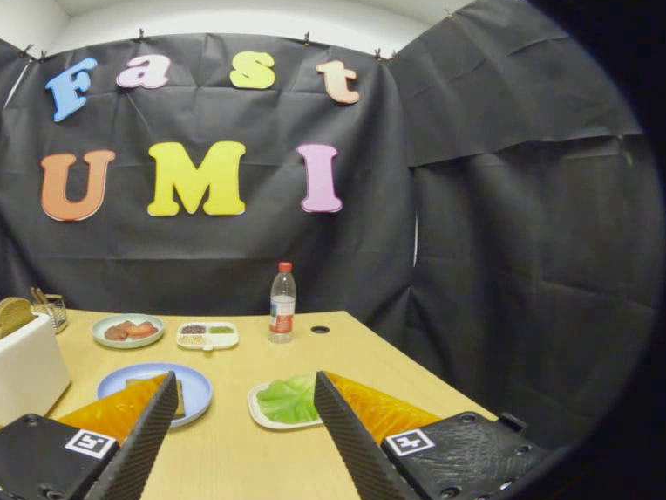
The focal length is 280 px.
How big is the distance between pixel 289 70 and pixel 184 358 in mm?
1296

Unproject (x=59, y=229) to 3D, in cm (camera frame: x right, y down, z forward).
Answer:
(-96.7, -9.2, 65.1)

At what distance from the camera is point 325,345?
68.1 centimetres

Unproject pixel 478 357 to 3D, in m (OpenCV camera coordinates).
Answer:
(0.566, 0.426, 0.850)

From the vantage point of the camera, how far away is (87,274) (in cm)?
71.8

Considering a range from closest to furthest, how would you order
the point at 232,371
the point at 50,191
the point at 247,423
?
the point at 247,423 → the point at 232,371 → the point at 50,191

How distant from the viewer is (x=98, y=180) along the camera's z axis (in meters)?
0.729

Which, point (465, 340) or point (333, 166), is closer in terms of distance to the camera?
point (465, 340)

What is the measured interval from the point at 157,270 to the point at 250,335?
460 millimetres

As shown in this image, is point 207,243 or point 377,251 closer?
point 207,243

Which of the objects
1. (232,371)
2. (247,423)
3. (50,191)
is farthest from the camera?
(50,191)

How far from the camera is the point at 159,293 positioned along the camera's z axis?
851mm

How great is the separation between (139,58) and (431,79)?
4.173 ft

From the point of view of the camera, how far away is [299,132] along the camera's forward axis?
3.350 ft

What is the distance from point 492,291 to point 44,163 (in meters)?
1.735

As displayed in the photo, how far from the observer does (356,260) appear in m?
1.146

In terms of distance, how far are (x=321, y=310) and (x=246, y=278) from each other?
1.133ft

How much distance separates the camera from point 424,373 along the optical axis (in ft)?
1.783

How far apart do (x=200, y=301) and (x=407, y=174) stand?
40.40 inches

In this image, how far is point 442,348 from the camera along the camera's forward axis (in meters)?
1.001

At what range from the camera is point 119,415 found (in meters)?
0.068

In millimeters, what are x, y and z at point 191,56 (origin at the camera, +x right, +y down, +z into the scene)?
(-520, -983, 811)
